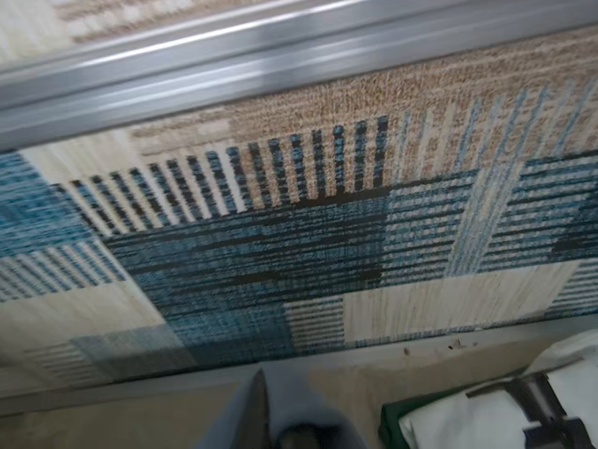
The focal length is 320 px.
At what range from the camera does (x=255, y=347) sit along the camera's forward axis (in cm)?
41.6

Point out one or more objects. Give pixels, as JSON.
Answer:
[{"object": "folded dark green t-shirt", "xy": [395, 434]}]

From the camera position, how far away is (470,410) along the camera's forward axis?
335mm

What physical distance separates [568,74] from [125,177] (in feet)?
0.98

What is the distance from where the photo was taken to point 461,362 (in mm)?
416

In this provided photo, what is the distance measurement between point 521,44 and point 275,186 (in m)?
0.17

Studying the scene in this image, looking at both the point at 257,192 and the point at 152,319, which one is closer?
the point at 257,192

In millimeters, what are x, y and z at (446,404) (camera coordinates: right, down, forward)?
(151, 174, 343)

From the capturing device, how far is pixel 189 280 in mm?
312

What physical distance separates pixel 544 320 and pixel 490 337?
72 mm

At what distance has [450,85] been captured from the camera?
206 mm

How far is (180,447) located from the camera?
73 millimetres

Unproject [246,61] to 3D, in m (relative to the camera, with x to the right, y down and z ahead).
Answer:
(-0.029, -0.082, 0.168)

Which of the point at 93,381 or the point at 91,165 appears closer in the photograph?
the point at 91,165

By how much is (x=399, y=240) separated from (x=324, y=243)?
0.236ft

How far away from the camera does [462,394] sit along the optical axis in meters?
0.35

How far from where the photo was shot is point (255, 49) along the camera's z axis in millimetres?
165
